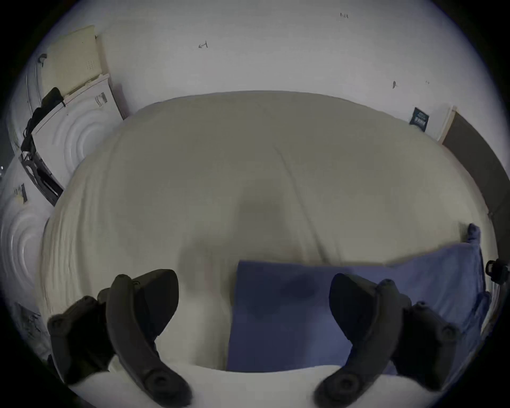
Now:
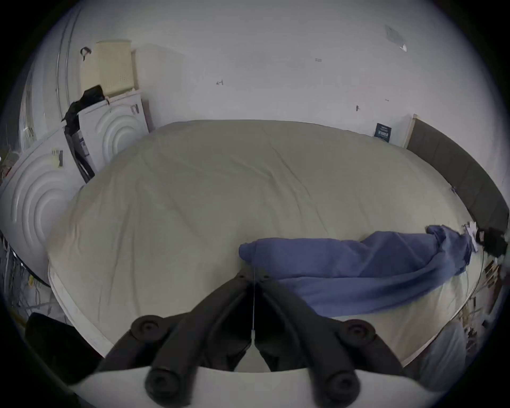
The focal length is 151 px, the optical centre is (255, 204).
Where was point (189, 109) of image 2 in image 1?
[166, 85]
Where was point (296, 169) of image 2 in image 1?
[326, 242]
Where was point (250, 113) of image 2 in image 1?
[247, 83]
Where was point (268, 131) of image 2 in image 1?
[270, 109]
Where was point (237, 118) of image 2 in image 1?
[229, 90]
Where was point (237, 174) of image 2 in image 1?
[174, 263]
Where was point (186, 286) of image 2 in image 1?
out of view
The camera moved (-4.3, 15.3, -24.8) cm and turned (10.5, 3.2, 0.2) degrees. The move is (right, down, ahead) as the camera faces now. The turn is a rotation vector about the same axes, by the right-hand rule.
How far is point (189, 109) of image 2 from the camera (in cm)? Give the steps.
In image 1: (166, 85)
Lens distortion: too large to triangulate
Depth ≈ 89.5 cm
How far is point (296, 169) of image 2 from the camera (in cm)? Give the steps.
In image 1: (326, 242)
Lens distortion: too large to triangulate
Depth ≈ 37.9 cm
